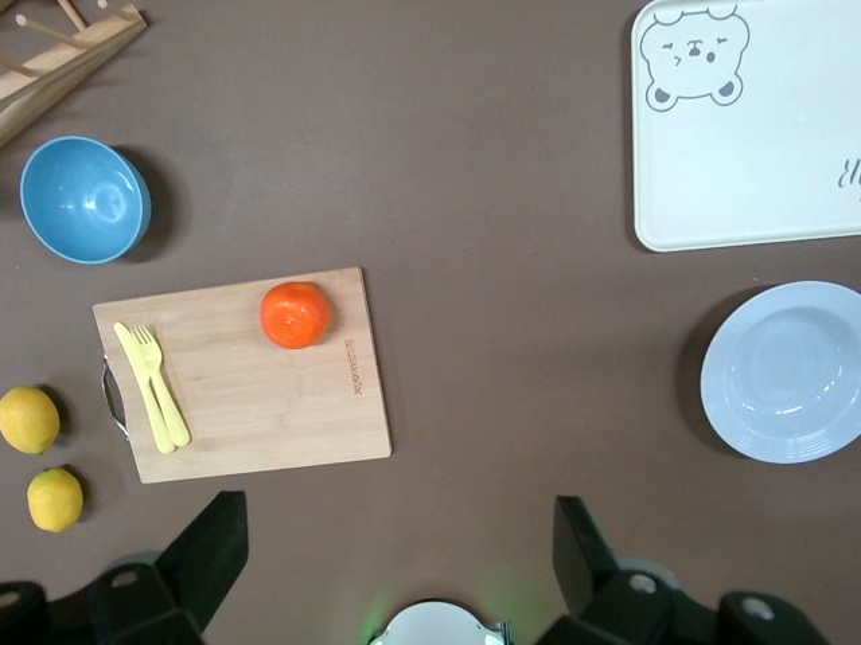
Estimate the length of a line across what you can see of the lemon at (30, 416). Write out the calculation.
Actual size ≈ 8.0 cm
Edges: (30, 387), (30, 453)
Size in the image = 453 - 387 = 66 px
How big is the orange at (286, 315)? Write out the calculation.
Actual size ≈ 7.5 cm
Edges: (260, 315), (330, 315)
Size in the image = 330 - 260 = 70 px
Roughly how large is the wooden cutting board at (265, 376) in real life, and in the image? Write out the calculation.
Actual size ≈ 32.2 cm
Edges: (122, 397), (375, 361)
Size in the image = √((375 - 122)² + (397 - 361)²) = 256 px
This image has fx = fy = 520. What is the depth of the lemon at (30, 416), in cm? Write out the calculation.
Depth = focal length × actual size / size in the image = 520 × 8.0 / 66 = 63.0 cm
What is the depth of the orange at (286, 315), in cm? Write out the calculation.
Depth = focal length × actual size / size in the image = 520 × 7.5 / 70 = 55.7 cm
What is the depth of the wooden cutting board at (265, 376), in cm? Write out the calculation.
Depth = focal length × actual size / size in the image = 520 × 32.2 / 256 = 65.4 cm
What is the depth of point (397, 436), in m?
0.66
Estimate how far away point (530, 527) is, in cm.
68.3
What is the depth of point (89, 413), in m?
0.67
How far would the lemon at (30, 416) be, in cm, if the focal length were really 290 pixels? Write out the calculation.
Depth = focal length × actual size / size in the image = 290 × 8.0 / 66 = 35.2 cm
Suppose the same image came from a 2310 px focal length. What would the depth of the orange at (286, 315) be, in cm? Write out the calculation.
Depth = focal length × actual size / size in the image = 2310 × 7.5 / 70 = 247.5 cm
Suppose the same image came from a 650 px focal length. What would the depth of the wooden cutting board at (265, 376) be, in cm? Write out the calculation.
Depth = focal length × actual size / size in the image = 650 × 32.2 / 256 = 81.8 cm
